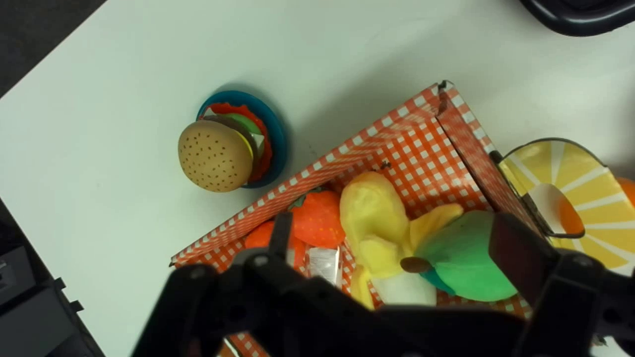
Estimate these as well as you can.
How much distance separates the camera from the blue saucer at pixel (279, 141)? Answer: 13.3 in
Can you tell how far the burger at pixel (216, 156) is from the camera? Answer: 11.6 in
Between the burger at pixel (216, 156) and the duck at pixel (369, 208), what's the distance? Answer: 5.1 in
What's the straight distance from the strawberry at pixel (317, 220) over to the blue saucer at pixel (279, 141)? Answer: 3.4 in
